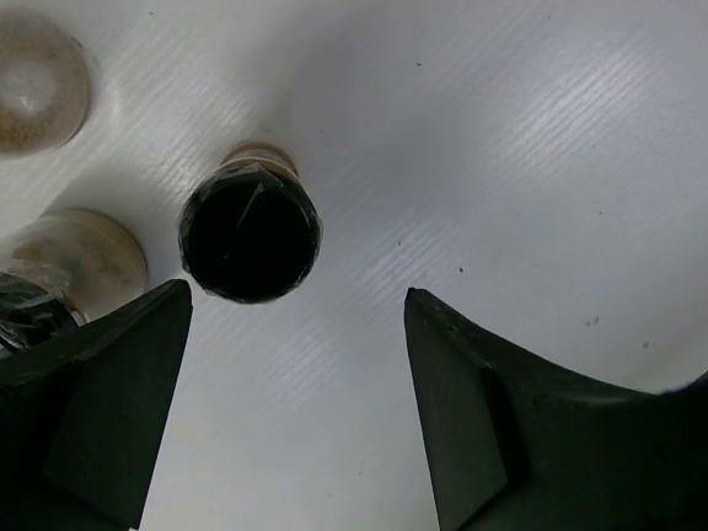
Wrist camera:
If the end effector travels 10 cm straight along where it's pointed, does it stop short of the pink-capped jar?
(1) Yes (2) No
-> 2
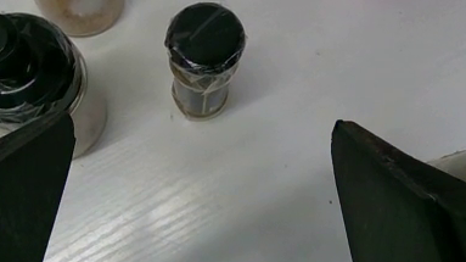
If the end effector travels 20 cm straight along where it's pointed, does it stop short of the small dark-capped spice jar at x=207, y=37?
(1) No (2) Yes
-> 1
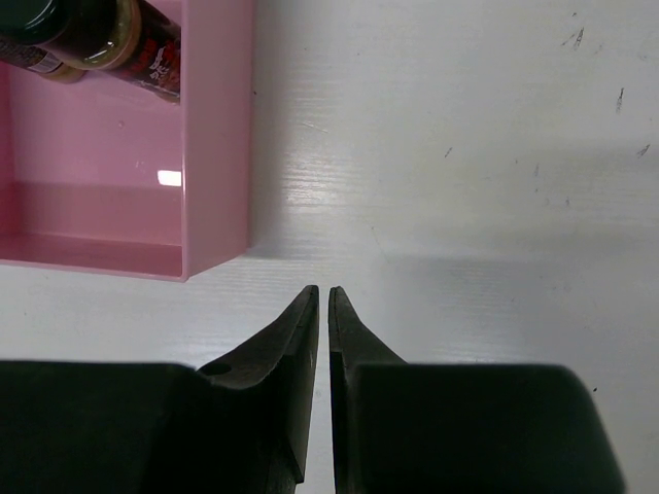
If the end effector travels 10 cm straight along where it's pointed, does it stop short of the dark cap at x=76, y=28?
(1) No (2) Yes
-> 1
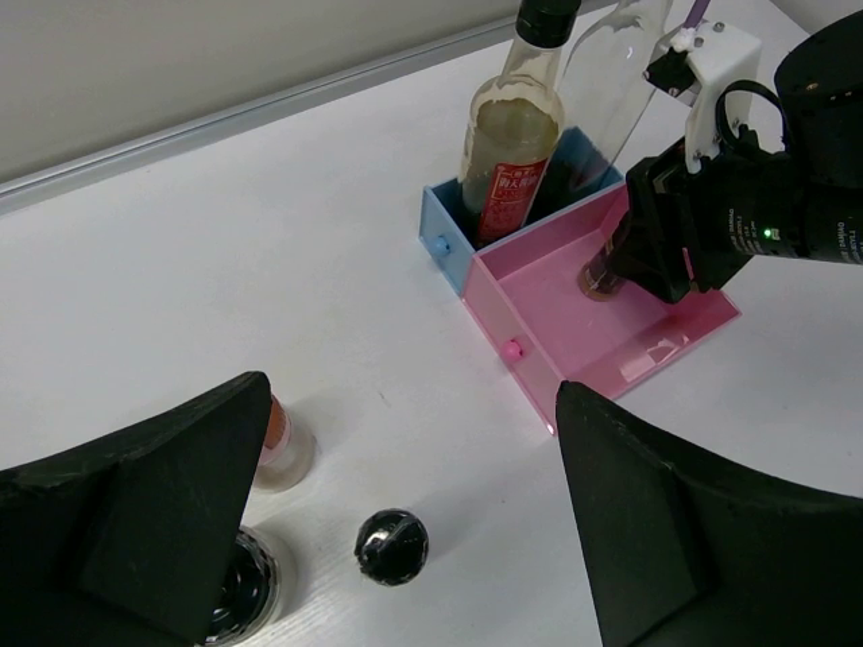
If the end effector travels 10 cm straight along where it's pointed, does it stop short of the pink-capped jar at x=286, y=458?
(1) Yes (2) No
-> 2
